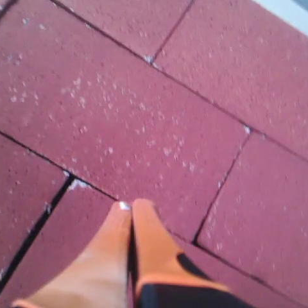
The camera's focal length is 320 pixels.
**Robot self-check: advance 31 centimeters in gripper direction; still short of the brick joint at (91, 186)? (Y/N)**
N.

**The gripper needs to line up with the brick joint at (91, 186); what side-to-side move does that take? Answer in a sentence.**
The sideways correction needed to align the end effector with the brick joint at (91, 186) is 1.3 inches left.

